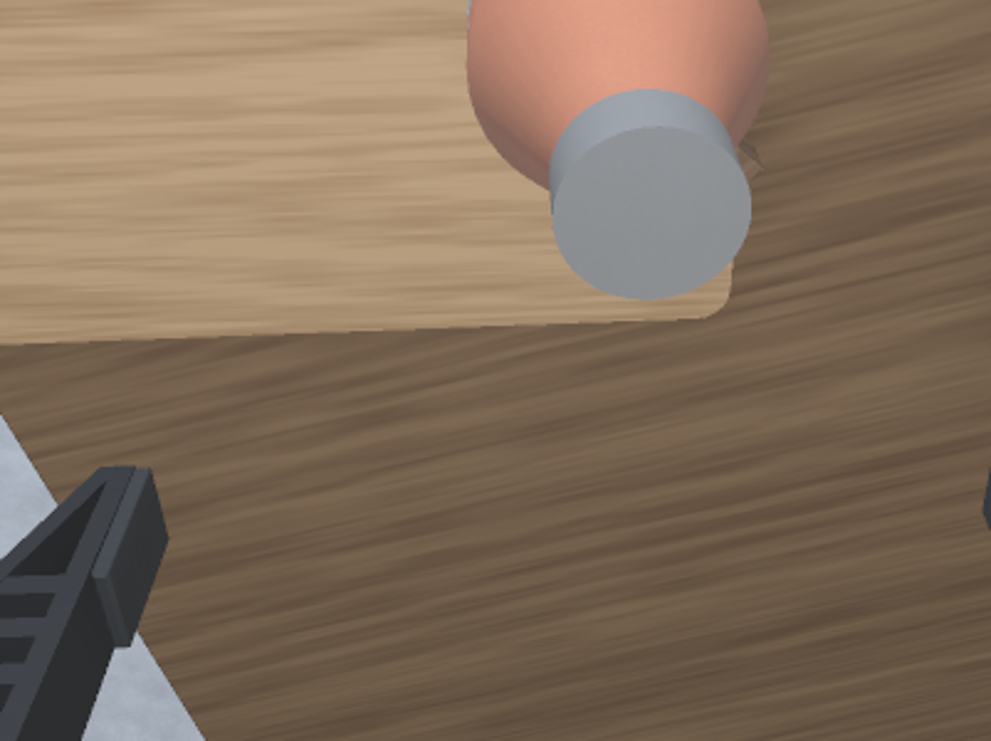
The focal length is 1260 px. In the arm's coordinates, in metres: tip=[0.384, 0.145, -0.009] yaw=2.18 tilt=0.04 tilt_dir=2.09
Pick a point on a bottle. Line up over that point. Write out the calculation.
Bottle: at (611, 35)
Going straight down, the gripper lands at: (554, 232)
Gap right in the picture: about 0.011 m
Gap up in the picture: about 0.019 m
Picture right, in the arm's axes = (cos(yaw), sin(yaw)) = (cos(2.18), sin(2.18)) = (-0.572, 0.820)
Picture up, in the arm's axes = (-sin(yaw), cos(yaw)) = (-0.820, -0.572)
Move = gap right * picture right + gap up * picture up = 0.011 * (-0.572, 0.820) + 0.019 * (-0.820, -0.572) = (-0.022, -0.002) m
Target = tip + move = (0.384, 0.145) + (-0.022, -0.002) = (0.362, 0.143) m
Distance to move = sqrt((-0.022)^2 + (-0.002)^2) = 0.022 m
Already lined up (within 0.02 m)? 0.022 >= 0.02, so no
